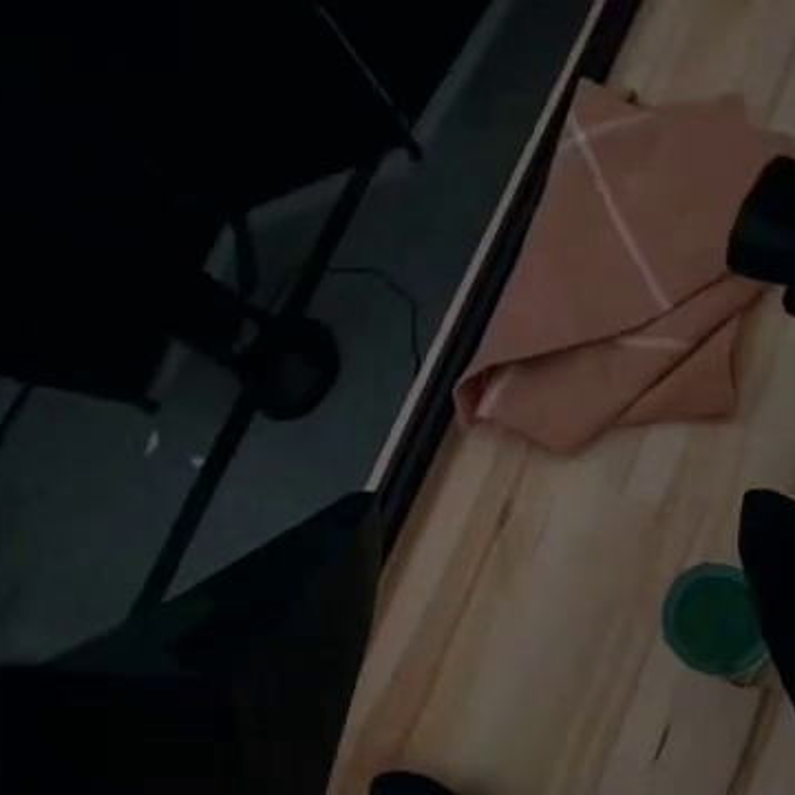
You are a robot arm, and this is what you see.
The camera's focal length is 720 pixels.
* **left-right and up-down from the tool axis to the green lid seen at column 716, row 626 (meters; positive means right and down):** [0.077, 0.129]
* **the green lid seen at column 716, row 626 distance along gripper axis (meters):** 0.146
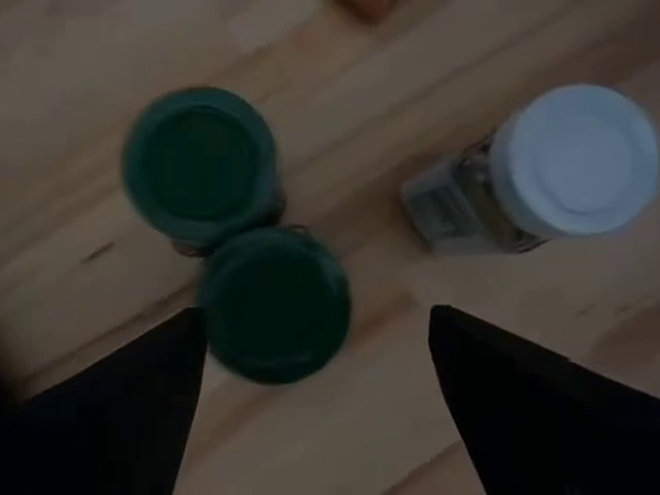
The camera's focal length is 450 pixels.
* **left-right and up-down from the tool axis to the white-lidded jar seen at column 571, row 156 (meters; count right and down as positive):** [0.075, -0.037]
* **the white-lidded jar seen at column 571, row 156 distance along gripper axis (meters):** 0.035
